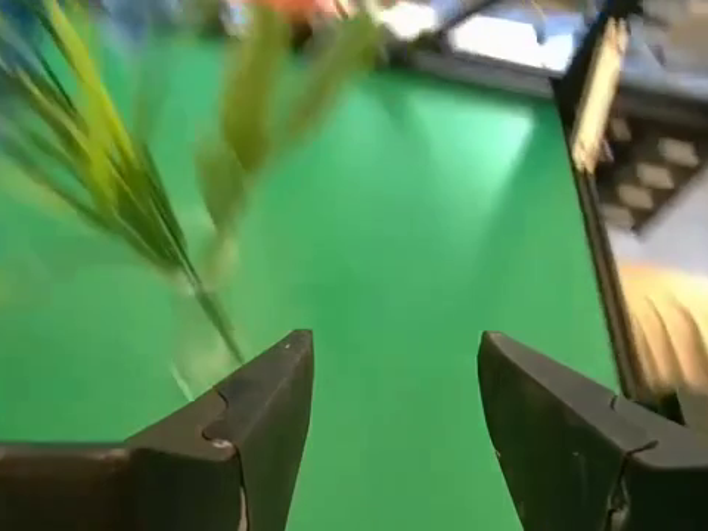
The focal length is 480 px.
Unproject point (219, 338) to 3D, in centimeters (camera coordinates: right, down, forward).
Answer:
(-10.5, 5.7, 36.8)

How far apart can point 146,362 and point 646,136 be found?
0.660 metres

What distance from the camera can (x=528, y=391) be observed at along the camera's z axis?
0.250 feet

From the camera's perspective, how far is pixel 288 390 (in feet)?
0.271

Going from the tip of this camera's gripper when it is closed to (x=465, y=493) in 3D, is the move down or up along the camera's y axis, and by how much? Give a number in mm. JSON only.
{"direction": "down", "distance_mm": 140}

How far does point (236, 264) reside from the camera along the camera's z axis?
410 mm

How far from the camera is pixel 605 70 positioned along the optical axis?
0.555 meters

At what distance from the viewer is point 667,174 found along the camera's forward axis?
2.236ft

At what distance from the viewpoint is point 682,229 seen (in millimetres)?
1633

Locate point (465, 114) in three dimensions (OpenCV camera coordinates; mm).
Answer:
(136, -186, 593)

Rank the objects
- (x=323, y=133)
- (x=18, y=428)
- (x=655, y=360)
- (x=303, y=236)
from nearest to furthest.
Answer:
(x=18, y=428)
(x=303, y=236)
(x=323, y=133)
(x=655, y=360)

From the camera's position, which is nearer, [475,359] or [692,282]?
[475,359]

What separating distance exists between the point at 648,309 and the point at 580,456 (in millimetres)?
671

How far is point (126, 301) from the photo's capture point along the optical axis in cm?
37.2

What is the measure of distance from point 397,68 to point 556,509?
0.623 m

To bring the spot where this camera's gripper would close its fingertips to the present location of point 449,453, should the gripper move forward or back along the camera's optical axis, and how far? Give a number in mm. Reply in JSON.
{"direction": "forward", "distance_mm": 239}

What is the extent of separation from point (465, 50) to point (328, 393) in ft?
1.671

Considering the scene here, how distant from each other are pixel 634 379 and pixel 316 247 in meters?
0.297

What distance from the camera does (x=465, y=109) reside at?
1.965 feet

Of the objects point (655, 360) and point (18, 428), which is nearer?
point (18, 428)

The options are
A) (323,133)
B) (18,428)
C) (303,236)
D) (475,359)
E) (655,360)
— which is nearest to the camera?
(475,359)

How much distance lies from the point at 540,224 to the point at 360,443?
0.990 feet

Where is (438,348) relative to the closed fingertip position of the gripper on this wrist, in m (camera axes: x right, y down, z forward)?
(0.063, 0.049, 0.288)

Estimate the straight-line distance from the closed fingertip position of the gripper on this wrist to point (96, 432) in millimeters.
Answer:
287

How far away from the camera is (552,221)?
510 millimetres

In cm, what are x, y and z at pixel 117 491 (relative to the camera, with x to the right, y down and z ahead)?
(-1.7, 1.7, 3.4)
